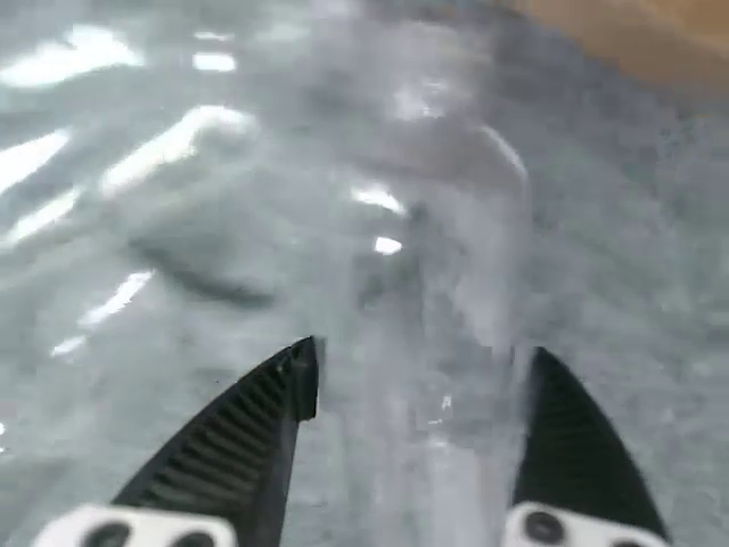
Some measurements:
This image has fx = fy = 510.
depth to the surface at (483, 325):
0.139 m
camera depth of the surface at (584, 441):
0.096 m
direct distance the surface at (67, 227)–the surface at (483, 325):
0.112 m
the surface at (275, 89)-the surface at (664, 390) closer to camera:
the surface at (275, 89)
viewer distance to the surface at (166, 165):
0.128 m
depth to the surface at (451, 332):
0.140 m
the surface at (67, 227) camera distance:
0.134 m
